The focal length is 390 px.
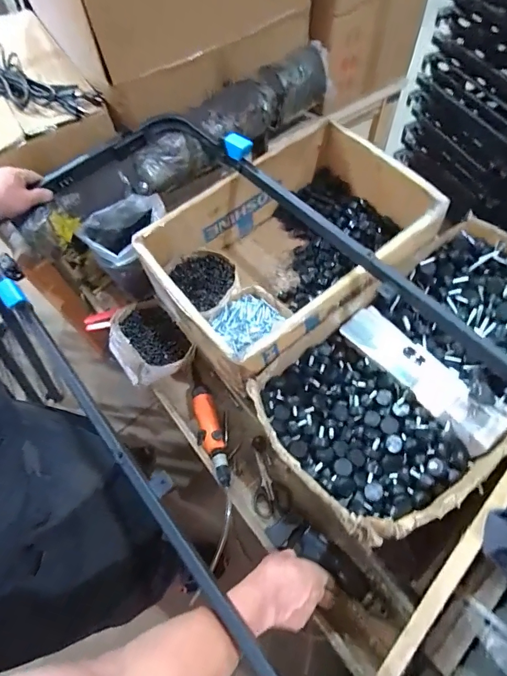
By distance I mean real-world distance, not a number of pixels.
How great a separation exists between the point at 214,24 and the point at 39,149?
546 mm

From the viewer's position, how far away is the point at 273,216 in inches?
37.96

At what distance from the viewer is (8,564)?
1.360ft

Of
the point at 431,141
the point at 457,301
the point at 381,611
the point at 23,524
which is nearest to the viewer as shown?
the point at 23,524

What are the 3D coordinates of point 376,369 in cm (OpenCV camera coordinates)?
(22.1, 5.7, 70.0)

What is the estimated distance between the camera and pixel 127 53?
3.378ft

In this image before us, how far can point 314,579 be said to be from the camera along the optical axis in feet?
1.89

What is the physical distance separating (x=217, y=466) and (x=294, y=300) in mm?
377

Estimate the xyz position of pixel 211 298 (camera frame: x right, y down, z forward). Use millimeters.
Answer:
(-87, -80, 805)

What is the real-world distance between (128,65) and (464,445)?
1.21m

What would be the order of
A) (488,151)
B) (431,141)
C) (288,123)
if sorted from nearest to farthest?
1. (288,123)
2. (488,151)
3. (431,141)

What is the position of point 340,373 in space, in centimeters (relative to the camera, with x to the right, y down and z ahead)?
(16.1, 6.6, 72.2)

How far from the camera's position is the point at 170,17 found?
0.97 meters

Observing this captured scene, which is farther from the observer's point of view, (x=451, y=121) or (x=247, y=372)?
(x=451, y=121)

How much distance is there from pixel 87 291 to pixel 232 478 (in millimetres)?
554

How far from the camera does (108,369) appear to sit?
153.1cm

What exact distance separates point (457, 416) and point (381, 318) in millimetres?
219

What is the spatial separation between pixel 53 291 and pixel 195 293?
0.57 meters

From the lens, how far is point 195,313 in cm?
66.6

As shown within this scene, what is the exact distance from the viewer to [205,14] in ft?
3.14

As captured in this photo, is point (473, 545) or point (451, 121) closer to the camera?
point (473, 545)

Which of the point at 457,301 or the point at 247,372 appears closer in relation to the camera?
the point at 247,372

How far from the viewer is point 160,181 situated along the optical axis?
2.805 ft
